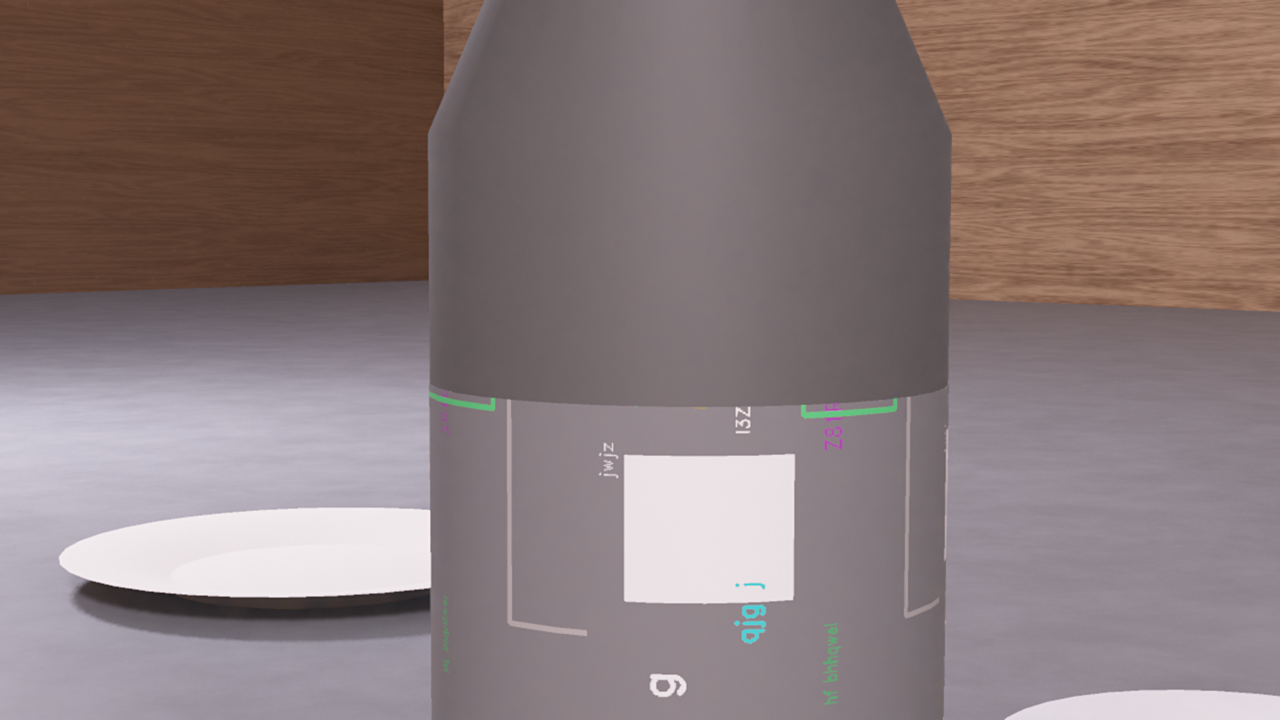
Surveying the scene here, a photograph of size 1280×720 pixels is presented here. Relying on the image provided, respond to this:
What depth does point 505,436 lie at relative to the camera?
0.247m

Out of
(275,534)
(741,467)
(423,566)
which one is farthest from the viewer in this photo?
(275,534)

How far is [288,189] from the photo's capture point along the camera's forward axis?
14.666 feet

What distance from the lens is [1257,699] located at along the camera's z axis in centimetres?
61.7

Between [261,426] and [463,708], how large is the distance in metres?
1.298

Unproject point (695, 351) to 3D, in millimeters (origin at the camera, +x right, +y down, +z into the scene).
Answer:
(7, -1, 237)

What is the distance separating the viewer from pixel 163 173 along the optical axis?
4.210 m

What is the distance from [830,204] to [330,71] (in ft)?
14.530

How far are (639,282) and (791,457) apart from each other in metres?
0.030

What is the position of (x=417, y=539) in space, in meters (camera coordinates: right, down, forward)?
(-0.114, 0.092, 0.956)

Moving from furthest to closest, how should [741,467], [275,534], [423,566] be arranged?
[275,534] → [423,566] → [741,467]

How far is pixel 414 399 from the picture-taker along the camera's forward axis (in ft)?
5.727

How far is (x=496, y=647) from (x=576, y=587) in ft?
0.054

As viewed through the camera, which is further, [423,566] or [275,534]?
[275,534]

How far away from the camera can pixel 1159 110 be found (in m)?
3.494

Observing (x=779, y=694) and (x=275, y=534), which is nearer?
(x=779, y=694)

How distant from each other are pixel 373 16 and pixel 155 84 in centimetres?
66.4

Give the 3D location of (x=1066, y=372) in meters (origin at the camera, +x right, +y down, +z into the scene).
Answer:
(0.472, 0.014, 2.058)

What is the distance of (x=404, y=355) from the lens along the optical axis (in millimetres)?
2283

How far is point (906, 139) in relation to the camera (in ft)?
0.811

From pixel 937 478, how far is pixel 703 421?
42 mm

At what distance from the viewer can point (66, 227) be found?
4.037 m
